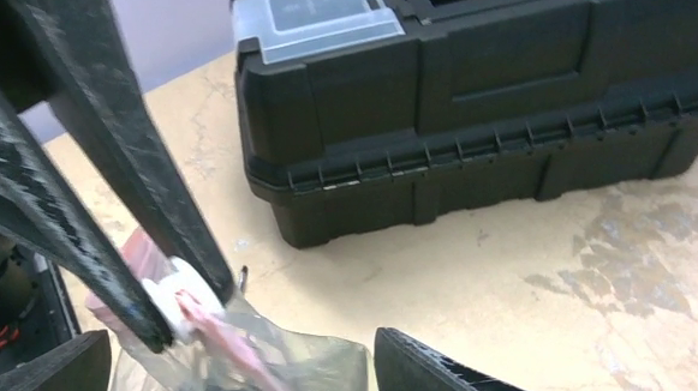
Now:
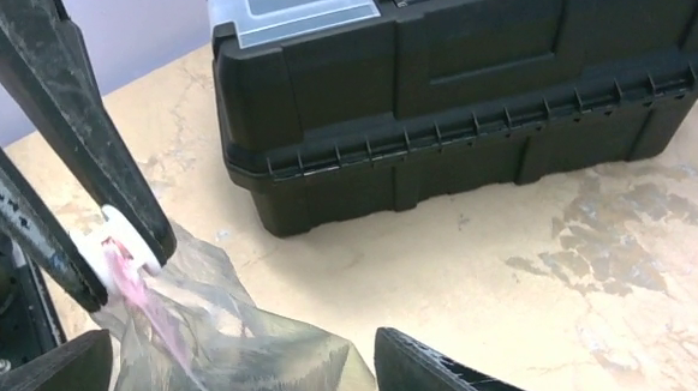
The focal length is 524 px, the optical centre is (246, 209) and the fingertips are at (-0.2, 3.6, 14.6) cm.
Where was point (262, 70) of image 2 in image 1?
[285, 85]
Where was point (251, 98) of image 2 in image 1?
[274, 113]
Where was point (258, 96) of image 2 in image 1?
[281, 111]
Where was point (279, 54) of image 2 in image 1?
[302, 70]
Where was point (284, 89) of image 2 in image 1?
[306, 104]
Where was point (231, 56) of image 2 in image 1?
[255, 72]
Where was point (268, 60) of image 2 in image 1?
[292, 76]
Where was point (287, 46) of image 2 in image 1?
[311, 62]
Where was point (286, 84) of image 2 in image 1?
[309, 100]
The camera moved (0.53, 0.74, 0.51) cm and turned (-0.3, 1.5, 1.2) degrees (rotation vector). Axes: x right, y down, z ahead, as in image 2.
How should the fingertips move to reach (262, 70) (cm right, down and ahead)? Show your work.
Same point in image 1: (285, 85)
Lens distortion: small
Corrected for the turn = (285, 85) rotated by (0.3, -1.5, -1.2) degrees = (269, 82)
Disparity in y = 82 - 70 = 12 px
Pixels from centre = 82 - 209 = -127 px
Depth = (focal length * move down - pixels from centre * move ahead) / disparity = (524 * 0.74 - (-127) * 0.51) / 12 = (387.76 - (-64.77)) / 12 = 452.53 / 12 = 37.7 cm
Right of the camera = (x - centre x) * depth / focal length = (262 - 246) * 37.7 / 524 = 1.2 cm
Down from the camera = (y - centre y) * depth / focal length = (70 - 209) * 37.7 / 524 = -10.0 cm
Offset = (right, down, depth) - fingertips = (1.2, -10.0, 37.7) - (-0.2, 3.6, 14.6) = (1.4, -13.6, 23.1) cm
If I closed now, would that point be between the fingertips? no
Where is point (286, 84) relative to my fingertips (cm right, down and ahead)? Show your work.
Same point in image 1: (309, 100)
Lens distortion: small
Corrected for the turn = (309, 100) rotated by (0.3, -1.5, -1.2) degrees = (293, 96)
Disparity in y = 96 - 84 = 12 px
Pixels from centre = 96 - 209 = -113 px
Depth = (focal length * move down - pixels from centre * move ahead) / disparity = (524 * 0.74 - (-113) * 0.51) / 12 = (387.76 - (-57.63)) / 12 = 445.39 / 12 = 37.1 cm
Right of the camera = (x - centre x) * depth / focal length = (286 - 246) * 37.1 / 524 = 2.8 cm
Down from the camera = (y - centre y) * depth / focal length = (84 - 209) * 37.1 / 524 = -8.9 cm
Offset = (right, down, depth) - fingertips = (2.8, -8.9, 37.1) - (-0.2, 3.6, 14.6) = (3.0, -12.5, 22.5) cm
If I closed now, would that point be between the fingertips? no
